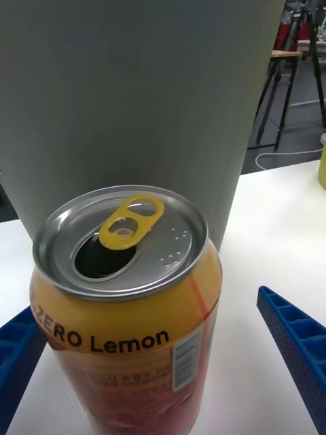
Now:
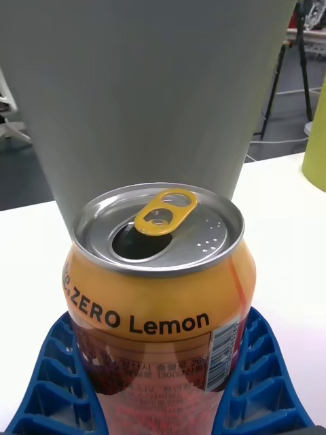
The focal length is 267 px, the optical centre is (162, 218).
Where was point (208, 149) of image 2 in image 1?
[183, 148]
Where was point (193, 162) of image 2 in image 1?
[165, 164]
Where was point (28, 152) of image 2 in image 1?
hidden
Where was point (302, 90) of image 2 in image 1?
[317, 100]
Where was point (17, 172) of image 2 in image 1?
hidden
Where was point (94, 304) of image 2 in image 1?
moved
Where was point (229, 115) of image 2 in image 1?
[208, 103]
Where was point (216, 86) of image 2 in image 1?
[183, 60]
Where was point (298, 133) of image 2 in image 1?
[315, 144]
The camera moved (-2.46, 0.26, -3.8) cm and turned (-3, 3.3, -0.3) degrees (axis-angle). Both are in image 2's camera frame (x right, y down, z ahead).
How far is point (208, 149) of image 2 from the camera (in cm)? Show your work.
Match in image 1: (183, 148)
Lens distortion: small
Without the rotation = (183, 148) rotated by (3, -3.3, 0.3) degrees = (168, 133)
Parallax in x = 168 − 208 = -40 px
Pixels from centre = 168 − 162 = 6 px
Depth = (focal length × move right − pixels from centre × move ahead) / parallax = (267 × (-2.46) − 6 × (-3.8)) / (-40) = (-656.82 − (-22.8)) / (-40) = -634.02 / (-40) = 15.9 cm
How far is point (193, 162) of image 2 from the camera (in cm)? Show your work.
Match in image 1: (165, 164)
Lens distortion: small
Without the rotation = (165, 164) rotated by (3, -3.3, 0.3) degrees = (150, 149)
Parallax in x = 150 − 193 = -43 px
Pixels from centre = 150 − 162 = -12 px
Depth = (focal length × move right − pixels from centre × move ahead) / parallax = (267 × (-2.46) − (-12) × (-3.8)) / (-43) = (-656.82 − 45.6) / (-43) = -702.42 / (-43) = 16.3 cm
